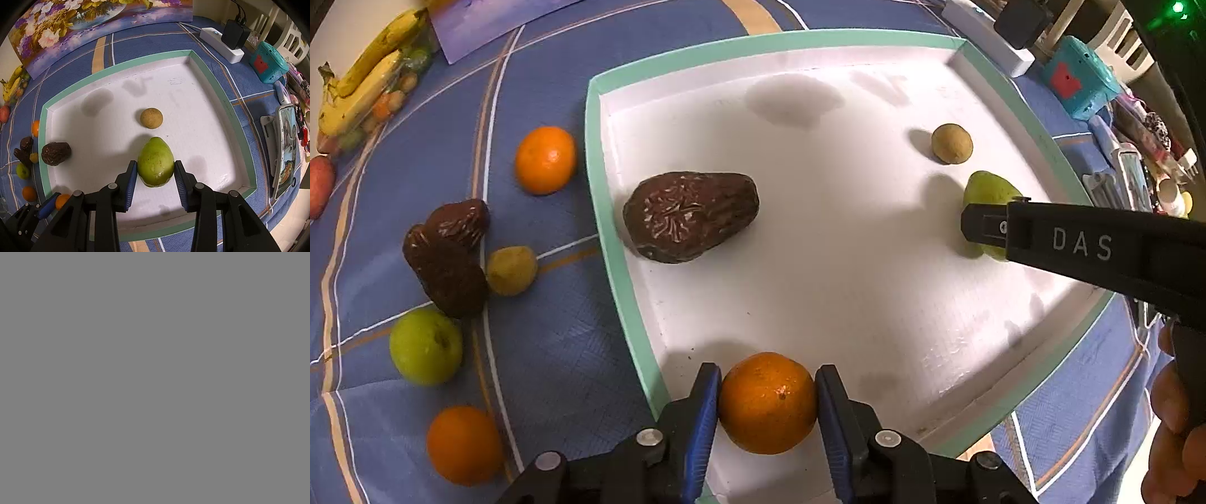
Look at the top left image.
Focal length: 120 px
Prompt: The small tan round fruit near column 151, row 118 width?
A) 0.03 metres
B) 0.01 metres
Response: A

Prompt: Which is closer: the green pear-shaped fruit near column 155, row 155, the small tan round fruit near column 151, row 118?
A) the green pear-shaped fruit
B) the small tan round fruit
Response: A

